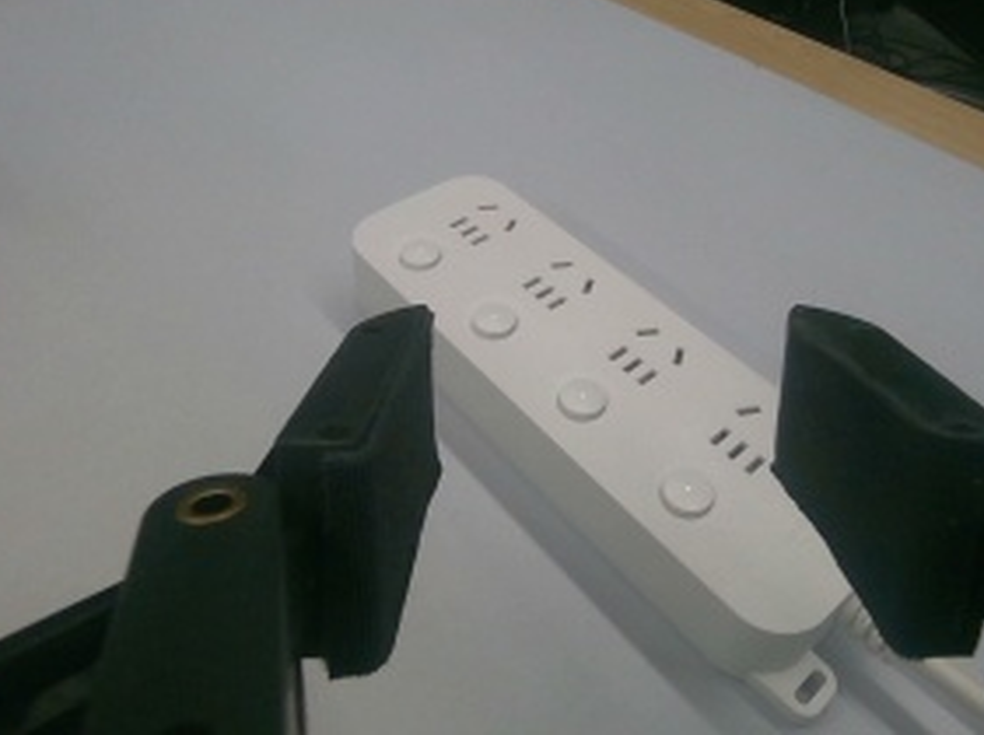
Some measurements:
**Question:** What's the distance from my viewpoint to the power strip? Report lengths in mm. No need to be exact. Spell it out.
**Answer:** Two hundred twenty-three millimetres.

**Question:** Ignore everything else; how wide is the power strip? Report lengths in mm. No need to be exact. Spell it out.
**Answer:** Seventy-two millimetres.

